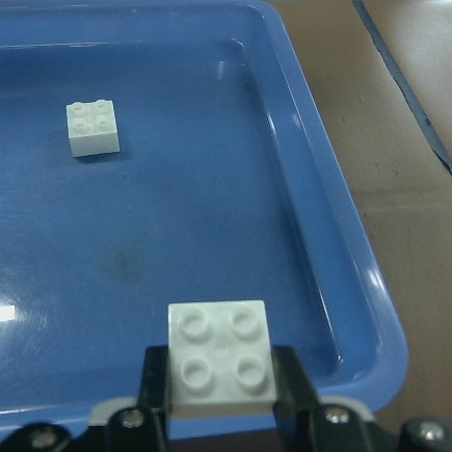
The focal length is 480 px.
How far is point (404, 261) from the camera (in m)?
0.295
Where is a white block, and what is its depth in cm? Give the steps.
Position in the image: (220, 364)
Edge pixels: (219, 302), (224, 414)
Apparent size = √((224 - 219)² + (414 - 302)²) = 112 px
Actual size ≈ 3.3 cm
Depth = focal length × actual size / apparent size = 480 × 3.3 / 112 = 14.1 cm
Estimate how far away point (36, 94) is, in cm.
36.8
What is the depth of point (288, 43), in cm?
36.4
